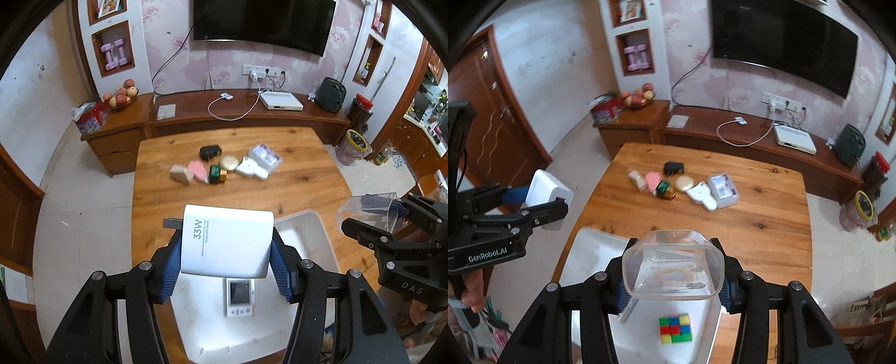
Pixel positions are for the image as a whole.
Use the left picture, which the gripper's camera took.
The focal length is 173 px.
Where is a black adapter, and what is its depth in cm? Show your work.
Position in the image: (210, 153)
Opposite edges: (199, 157), (220, 146)
Span in pixels = √((220 − 199)² + (157 − 146)²) = 24 px
Real span ≈ 6.5 cm
Depth = focal length × real span ÷ span in pixels = 173 × 6.5 ÷ 24 = 46.9 cm
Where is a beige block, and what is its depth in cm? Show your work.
Position in the image: (180, 174)
Opposite edges: (170, 169), (193, 179)
Span in pixels = √((193 − 170)² + (179 − 169)²) = 25 px
Real span ≈ 6.2 cm
Depth = focal length × real span ÷ span in pixels = 173 × 6.2 ÷ 25 = 42.9 cm
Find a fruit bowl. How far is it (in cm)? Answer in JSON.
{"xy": [120, 95], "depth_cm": 82.5}
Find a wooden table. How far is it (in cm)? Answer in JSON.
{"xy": [294, 196], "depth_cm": 42.7}
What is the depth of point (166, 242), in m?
0.348
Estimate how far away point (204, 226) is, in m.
0.096
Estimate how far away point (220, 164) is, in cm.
45.4
